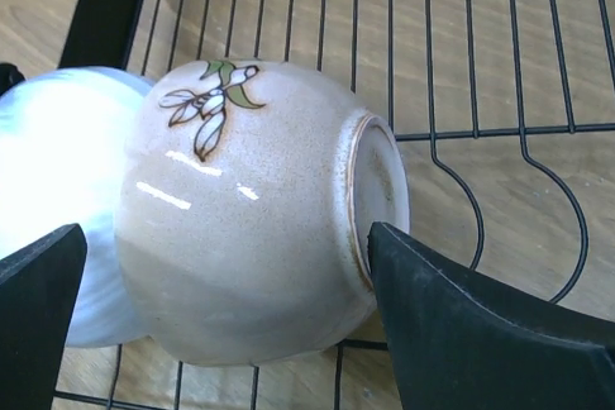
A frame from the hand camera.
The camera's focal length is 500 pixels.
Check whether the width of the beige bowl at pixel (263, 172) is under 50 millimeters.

nope

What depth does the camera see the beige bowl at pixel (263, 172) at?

Looks like 132 millimeters.

